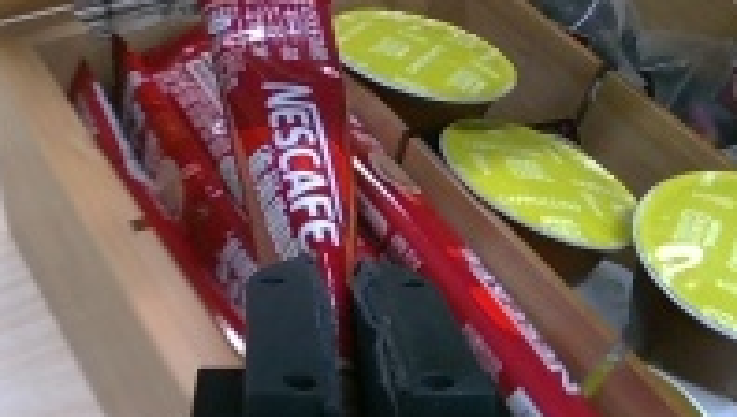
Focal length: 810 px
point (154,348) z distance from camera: 15 centimetres
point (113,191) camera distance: 17 centimetres
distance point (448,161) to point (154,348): 8 centimetres
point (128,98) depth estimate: 20 centimetres
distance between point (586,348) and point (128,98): 12 centimetres
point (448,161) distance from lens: 19 centimetres
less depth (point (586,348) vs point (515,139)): Point (586,348)
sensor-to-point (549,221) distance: 19 centimetres
